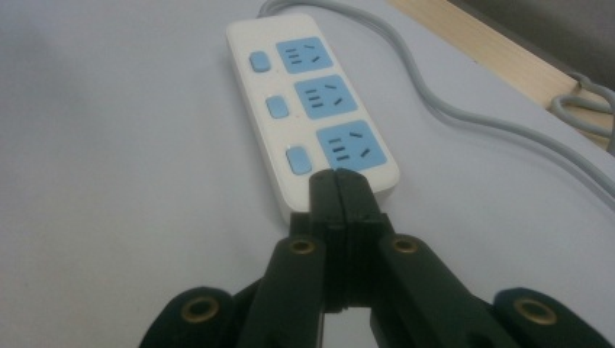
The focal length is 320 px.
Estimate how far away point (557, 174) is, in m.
0.231
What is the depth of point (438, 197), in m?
0.213
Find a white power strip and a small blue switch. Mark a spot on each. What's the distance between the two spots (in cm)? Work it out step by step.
White power strip: pixel (315, 128), depth ≈ 19.6 cm
Small blue switch: pixel (258, 60), depth ≈ 22.0 cm
Difference in the image plane ≈ 6.4 cm
Depth difference = 22.0 - 19.6 = 2.4 cm
Straight-line distance = sqrt(difference in the image plane^2 + depth difference^2) = sqrt(6.4^2 + 2.4^2) = 6.8 cm
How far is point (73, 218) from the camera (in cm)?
18.4
